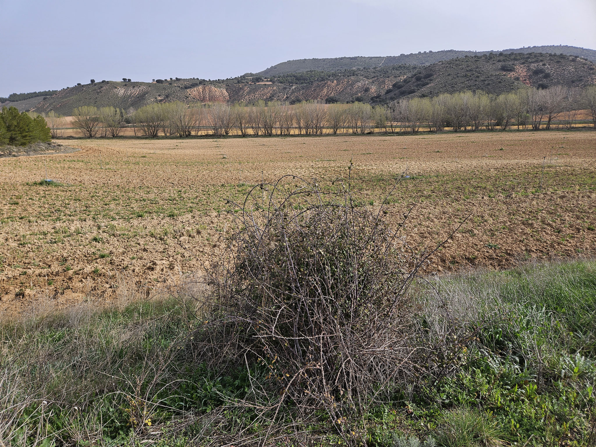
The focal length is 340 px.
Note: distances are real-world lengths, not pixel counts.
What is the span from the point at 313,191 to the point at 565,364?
2.87 meters

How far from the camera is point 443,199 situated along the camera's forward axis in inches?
584

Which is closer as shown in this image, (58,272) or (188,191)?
(58,272)

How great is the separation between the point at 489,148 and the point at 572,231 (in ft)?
99.5

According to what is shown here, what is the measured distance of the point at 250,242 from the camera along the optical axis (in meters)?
3.62

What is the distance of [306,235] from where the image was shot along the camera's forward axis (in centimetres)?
335

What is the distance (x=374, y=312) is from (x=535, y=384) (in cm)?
161

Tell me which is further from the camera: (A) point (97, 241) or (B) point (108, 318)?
(A) point (97, 241)

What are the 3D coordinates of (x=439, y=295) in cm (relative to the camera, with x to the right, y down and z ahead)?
(153, 78, 369)

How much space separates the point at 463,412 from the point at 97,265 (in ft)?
26.5

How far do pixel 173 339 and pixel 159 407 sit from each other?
0.92m

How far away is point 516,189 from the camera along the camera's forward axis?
52.3 feet

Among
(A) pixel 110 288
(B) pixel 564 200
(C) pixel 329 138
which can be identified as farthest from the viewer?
(C) pixel 329 138

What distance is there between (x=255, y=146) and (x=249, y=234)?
51843 millimetres

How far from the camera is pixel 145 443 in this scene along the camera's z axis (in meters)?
2.67

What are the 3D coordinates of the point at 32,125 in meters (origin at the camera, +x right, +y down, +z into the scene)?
(-30.94, -11.40, 39.66)

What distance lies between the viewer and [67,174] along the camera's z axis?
2161 centimetres

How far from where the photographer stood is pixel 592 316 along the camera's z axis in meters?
4.00

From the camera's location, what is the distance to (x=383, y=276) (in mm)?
3398

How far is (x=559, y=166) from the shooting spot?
22.1 m

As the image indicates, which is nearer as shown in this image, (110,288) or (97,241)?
(110,288)

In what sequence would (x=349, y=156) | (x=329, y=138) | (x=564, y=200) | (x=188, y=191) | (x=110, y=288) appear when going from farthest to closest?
(x=329, y=138) > (x=349, y=156) > (x=188, y=191) > (x=564, y=200) > (x=110, y=288)

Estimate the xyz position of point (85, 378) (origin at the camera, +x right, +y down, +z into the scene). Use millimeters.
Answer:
(-2132, 1553, 3422)
